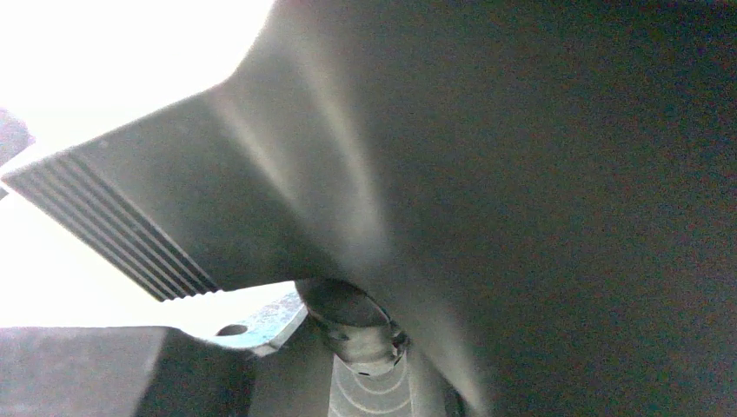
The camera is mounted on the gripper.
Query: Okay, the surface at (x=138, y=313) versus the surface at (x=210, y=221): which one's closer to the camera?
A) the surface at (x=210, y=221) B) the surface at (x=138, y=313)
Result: A) the surface at (x=210, y=221)
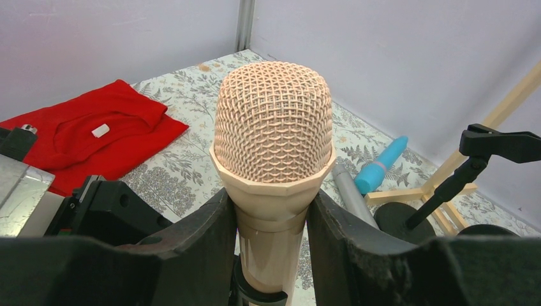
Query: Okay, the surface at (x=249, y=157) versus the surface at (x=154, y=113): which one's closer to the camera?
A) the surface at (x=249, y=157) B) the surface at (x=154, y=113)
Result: A) the surface at (x=249, y=157)
